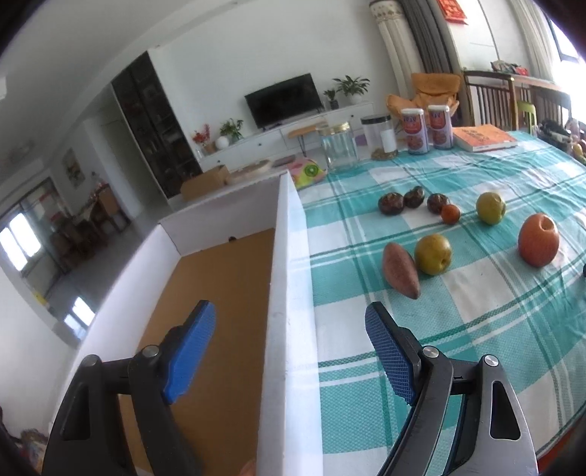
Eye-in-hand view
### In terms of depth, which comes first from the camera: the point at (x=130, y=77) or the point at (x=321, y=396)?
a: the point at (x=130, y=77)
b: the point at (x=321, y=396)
b

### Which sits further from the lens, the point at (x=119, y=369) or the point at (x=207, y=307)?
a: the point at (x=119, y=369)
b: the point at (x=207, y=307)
b

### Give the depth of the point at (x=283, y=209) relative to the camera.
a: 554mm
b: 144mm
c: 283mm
c

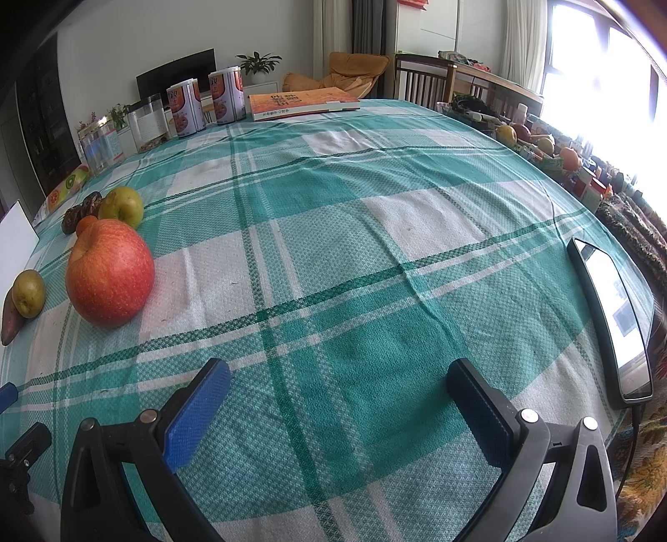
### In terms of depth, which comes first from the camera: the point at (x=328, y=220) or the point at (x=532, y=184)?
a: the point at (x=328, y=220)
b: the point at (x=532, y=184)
a

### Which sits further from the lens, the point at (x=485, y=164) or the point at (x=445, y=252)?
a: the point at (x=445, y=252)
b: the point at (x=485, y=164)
b

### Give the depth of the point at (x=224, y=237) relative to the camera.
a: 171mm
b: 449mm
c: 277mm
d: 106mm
a

